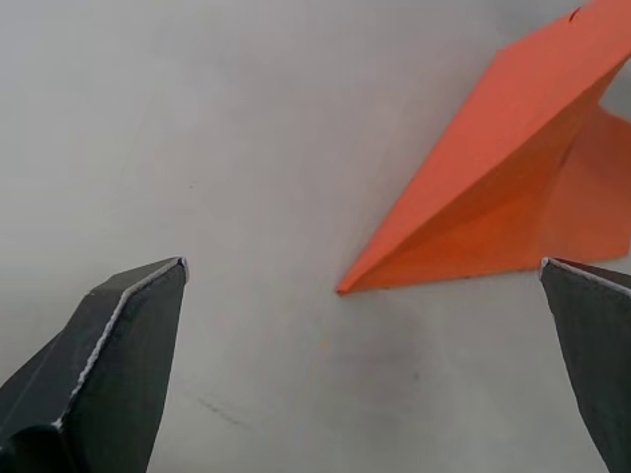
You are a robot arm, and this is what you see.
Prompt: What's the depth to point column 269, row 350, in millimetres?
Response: 124

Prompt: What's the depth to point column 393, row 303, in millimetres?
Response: 139

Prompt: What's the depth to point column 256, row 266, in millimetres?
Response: 136

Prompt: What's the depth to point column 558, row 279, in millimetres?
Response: 95

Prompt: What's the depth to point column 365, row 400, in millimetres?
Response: 123

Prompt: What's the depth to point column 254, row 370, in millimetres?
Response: 120

